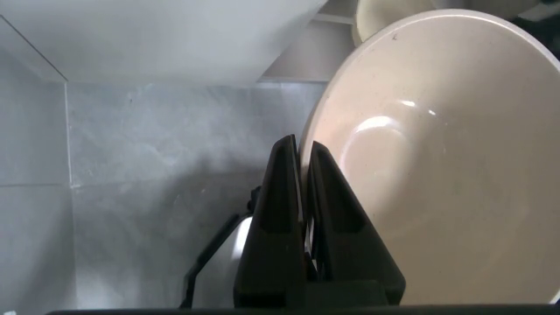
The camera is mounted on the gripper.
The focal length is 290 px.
> How far does the camera sit from the spot at pixel (50, 35) in cm?
39.0 centimeters.
> Let me check the distance from the spot at pixel (467, 269) to the spot at pixel (39, 213). (Unit: cm)
62.2 centimeters.
> Which is farther from the spot the photo was taken from, the spot at pixel (238, 201) or the spot at pixel (467, 269)?
The spot at pixel (238, 201).
> Depth estimate for the spot at pixel (284, 91), please. (Unit: cm)
85.6 centimeters.
> Estimate how far from the lens the spot at pixel (39, 213) is. (Unit: cm)
49.1 centimeters.
> What's the camera depth reading for the spot at pixel (516, 251) in cm?
14.0 centimeters.
> In this photo, does the spot at pixel (521, 193) lie less than 9.7 centimeters from the point the shot was taken from? Return a boolean.
False
